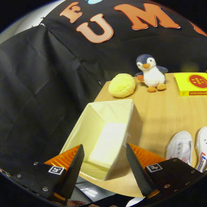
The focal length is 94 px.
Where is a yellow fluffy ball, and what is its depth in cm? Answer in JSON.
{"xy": [122, 85], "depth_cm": 48.3}
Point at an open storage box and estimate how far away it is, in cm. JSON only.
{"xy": [105, 135], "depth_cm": 41.4}
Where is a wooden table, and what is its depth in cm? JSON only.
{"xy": [163, 115], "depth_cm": 33.7}
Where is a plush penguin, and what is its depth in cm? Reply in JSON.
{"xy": [150, 72], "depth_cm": 40.3}
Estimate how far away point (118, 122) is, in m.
0.414
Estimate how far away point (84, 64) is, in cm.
87.9
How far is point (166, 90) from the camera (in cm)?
41.0
